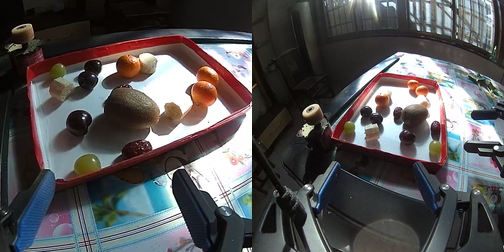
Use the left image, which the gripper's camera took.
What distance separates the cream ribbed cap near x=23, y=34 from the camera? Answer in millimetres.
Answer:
236mm.
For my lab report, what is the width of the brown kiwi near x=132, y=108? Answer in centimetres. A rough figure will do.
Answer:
6cm.
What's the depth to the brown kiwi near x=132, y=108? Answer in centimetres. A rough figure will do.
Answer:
20cm.
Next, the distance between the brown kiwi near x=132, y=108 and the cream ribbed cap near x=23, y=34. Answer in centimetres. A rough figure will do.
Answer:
19cm.
